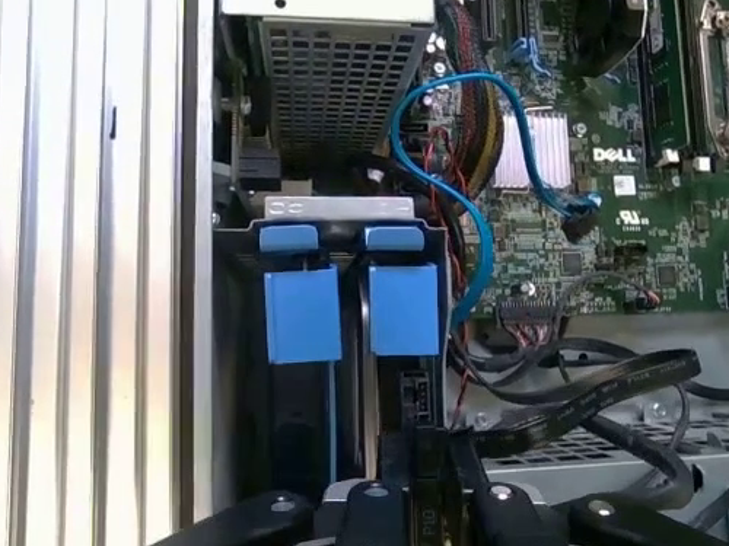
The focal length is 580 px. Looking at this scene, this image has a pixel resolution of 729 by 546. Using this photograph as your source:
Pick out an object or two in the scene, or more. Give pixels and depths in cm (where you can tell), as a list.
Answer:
- thin blue cable (480,226)
- small dark plug (433,526)
- disk (398,309): 16.7 cm
- green motherboard (667,200): 33.2 cm

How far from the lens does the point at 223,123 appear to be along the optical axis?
0.607 ft

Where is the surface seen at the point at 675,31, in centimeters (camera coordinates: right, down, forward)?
(17.4, -13.5, 31.8)

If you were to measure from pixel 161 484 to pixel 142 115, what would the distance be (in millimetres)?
200

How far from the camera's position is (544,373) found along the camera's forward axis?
0.317 metres

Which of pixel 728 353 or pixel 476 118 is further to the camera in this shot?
pixel 728 353

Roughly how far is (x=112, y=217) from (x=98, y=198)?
0.042 ft

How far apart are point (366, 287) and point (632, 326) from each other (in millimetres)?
225

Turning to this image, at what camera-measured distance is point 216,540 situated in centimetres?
9.0

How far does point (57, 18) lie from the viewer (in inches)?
12.69

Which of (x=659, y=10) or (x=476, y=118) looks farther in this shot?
(x=659, y=10)

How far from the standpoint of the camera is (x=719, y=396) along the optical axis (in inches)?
11.60

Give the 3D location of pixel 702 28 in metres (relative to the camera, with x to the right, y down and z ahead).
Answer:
(0.205, -0.149, 0.345)

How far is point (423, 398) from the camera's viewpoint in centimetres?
17.2

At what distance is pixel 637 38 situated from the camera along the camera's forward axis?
0.888 ft

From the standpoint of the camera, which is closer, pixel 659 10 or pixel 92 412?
pixel 92 412

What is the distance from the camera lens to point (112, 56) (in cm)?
32.4

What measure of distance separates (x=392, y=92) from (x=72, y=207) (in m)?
0.194
